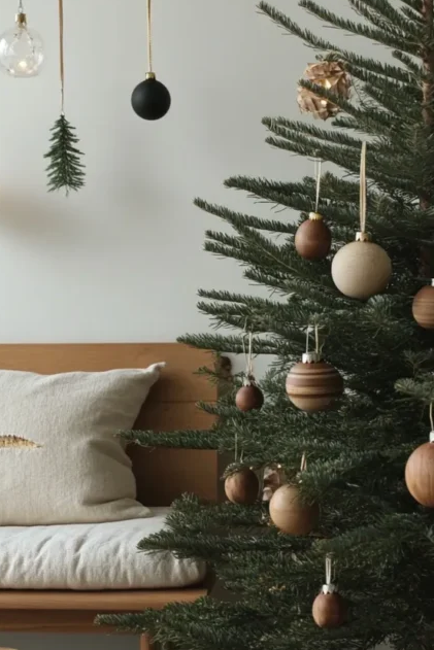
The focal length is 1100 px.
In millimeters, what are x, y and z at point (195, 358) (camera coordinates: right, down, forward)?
(-59, 92, 2981)

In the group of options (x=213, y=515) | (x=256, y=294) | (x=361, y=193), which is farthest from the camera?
(x=256, y=294)

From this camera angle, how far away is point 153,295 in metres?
3.07

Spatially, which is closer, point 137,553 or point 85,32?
point 137,553

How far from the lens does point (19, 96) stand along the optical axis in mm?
3056

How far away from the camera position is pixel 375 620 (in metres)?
1.82

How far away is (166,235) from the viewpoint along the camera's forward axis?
307 centimetres

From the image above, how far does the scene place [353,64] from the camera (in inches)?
72.5

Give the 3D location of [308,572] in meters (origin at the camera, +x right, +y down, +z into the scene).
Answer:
(0.15, 0.41, 1.83)

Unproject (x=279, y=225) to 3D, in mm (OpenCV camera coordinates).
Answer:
(112, -178, 1981)

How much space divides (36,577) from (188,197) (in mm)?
1184

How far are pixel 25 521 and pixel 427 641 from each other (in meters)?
1.13

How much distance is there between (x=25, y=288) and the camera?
309cm

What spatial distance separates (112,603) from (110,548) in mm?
119

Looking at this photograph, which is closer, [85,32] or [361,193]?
[361,193]

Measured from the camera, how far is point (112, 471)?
8.86ft

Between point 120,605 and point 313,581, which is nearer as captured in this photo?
point 313,581

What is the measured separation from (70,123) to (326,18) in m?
1.37

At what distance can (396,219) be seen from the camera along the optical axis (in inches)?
70.4

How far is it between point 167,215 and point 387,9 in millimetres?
1352

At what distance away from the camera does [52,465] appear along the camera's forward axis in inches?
104

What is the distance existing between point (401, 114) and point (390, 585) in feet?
2.54

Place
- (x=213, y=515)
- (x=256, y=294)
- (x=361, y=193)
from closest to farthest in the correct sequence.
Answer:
(x=361, y=193) < (x=213, y=515) < (x=256, y=294)
